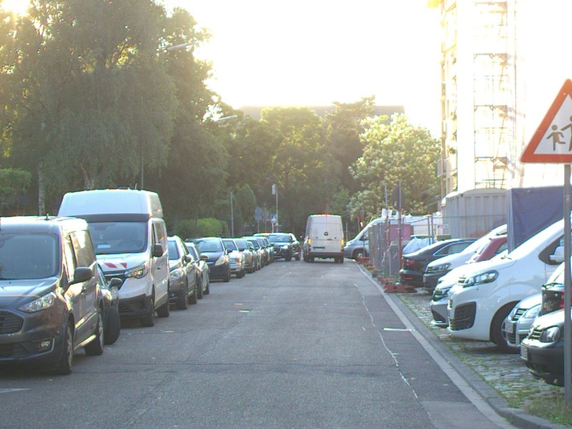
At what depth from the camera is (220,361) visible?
20.7 metres

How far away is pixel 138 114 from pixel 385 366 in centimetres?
4359

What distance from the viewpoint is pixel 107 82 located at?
59791mm

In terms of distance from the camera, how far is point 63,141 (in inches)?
2497

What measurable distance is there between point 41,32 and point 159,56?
5.32 m

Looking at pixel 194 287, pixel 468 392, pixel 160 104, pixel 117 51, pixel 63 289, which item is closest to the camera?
pixel 468 392

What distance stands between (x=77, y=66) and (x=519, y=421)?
1839 inches

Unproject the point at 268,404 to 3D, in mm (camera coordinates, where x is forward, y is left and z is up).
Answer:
(15477, 159, -1750)

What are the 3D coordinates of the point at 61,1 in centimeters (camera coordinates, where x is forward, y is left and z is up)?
(6114, 813, 769)

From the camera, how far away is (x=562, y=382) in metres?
15.3

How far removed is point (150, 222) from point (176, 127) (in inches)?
1830

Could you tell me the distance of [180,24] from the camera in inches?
2551

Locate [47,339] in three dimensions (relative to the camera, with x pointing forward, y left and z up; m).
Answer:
(17.98, 2.56, -1.33)

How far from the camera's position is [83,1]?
58964 mm

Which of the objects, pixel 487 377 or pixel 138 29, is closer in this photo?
pixel 487 377

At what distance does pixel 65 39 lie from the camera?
60.2 metres

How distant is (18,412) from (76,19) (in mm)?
45835

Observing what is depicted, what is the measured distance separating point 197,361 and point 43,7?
43788mm

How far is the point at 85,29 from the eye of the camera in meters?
59.5

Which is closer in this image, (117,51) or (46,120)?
(117,51)

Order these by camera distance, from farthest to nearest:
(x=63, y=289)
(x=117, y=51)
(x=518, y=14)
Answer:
(x=518, y=14) → (x=117, y=51) → (x=63, y=289)

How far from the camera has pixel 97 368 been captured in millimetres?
19621

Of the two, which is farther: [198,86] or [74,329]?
[198,86]
